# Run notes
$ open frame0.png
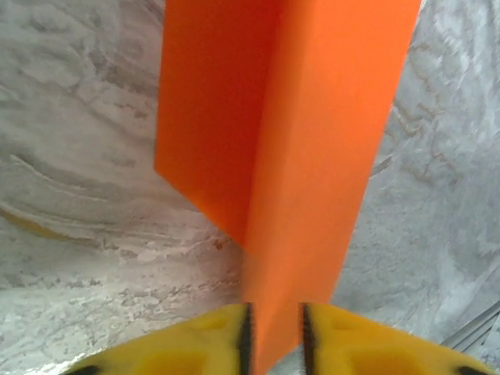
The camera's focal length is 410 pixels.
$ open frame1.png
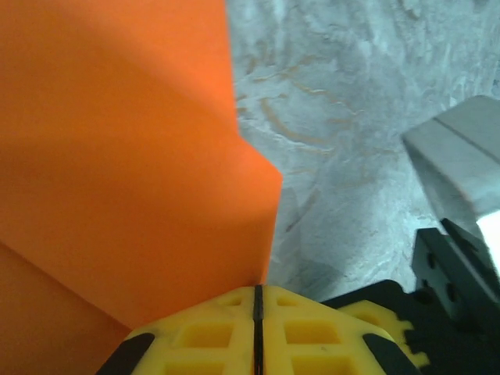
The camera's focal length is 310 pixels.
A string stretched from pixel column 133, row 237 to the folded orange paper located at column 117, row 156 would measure 17 millimeters.
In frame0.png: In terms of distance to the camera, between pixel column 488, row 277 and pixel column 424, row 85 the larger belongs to pixel column 488, row 277.
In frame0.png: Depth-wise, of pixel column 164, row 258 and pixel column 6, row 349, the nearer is pixel column 6, row 349.
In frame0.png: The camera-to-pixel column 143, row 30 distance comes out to 90 millimeters.
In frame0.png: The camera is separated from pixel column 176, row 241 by 123 millimeters.
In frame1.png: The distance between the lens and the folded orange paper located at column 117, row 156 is 57 millimeters.
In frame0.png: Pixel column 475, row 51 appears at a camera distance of 197 millimeters.
